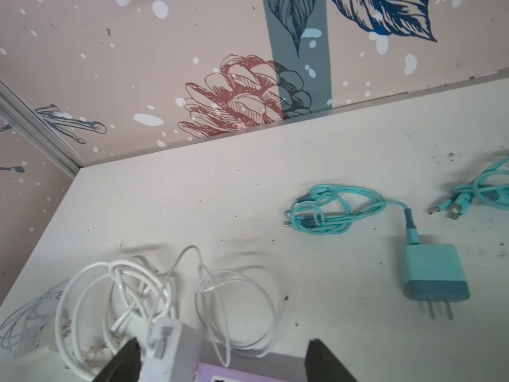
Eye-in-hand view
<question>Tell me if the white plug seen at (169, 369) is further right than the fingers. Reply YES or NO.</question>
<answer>NO</answer>
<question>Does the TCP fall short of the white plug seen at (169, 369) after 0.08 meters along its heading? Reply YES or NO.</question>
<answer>NO</answer>
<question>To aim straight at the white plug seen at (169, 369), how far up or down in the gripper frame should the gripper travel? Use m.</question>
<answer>down by 0.108 meters</answer>
